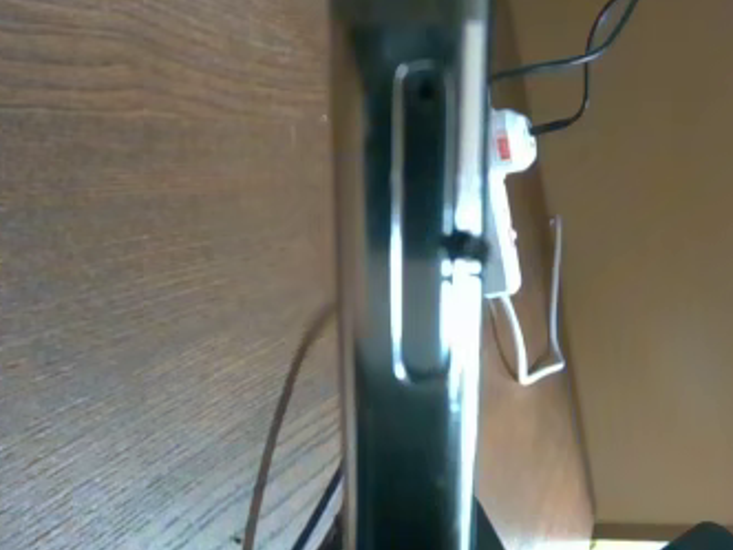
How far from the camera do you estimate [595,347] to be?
3.003 ft

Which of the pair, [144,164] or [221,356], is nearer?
[144,164]

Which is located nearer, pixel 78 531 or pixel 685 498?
pixel 78 531

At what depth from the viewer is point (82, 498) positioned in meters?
0.20

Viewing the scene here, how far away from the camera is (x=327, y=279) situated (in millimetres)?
354

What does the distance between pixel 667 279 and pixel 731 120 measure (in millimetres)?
201

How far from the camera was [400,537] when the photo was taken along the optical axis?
0.06 m

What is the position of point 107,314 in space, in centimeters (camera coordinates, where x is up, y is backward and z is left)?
(-1.2, -22.2, 7.7)

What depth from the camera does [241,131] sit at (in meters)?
0.30

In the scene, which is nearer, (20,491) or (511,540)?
(20,491)

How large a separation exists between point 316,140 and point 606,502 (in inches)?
30.69

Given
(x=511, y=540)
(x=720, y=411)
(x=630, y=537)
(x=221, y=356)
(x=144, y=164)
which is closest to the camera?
(x=144, y=164)

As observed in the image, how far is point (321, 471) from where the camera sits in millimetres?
322

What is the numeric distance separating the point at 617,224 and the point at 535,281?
15.2cm

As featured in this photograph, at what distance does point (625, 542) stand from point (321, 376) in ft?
2.54

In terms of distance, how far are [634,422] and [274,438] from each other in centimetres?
74.3

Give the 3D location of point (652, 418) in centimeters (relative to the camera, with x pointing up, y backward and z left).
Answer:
(-18.7, -90.1, -37.2)

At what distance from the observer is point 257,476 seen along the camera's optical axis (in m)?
0.28

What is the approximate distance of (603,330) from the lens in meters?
0.91

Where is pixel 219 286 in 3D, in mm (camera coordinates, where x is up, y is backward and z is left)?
(-4, -274, 54)

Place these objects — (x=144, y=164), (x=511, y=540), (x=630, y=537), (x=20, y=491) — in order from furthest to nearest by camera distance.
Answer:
1. (x=630, y=537)
2. (x=511, y=540)
3. (x=144, y=164)
4. (x=20, y=491)

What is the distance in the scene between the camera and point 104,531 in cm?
20.9

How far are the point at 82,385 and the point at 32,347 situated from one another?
0.02m
